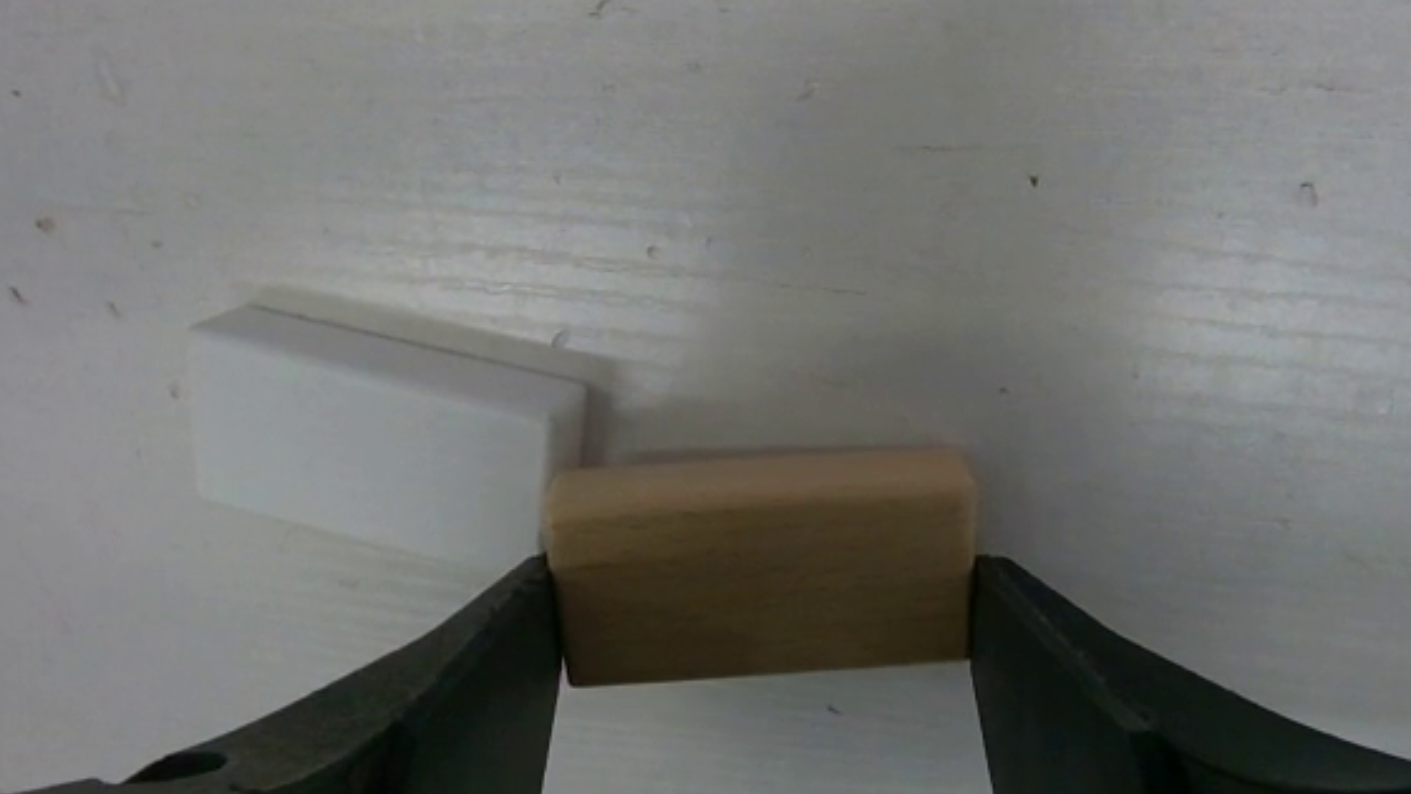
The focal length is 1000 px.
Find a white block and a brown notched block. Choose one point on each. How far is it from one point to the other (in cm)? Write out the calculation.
White block: pixel (391, 442), depth ~ 14.6 cm
Brown notched block: pixel (810, 560), depth ~ 13.6 cm
Offset across the image ~ 6.4 cm
Depth offset = 14.6 - 13.6 = 1.0 cm
Distance = sqrt(offset across the image**2 + depth offset**2) = sqrt(6.4**2 + 1.0**2) = 6.5 cm
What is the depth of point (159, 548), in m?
0.179
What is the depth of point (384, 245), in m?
0.147
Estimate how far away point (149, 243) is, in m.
0.154
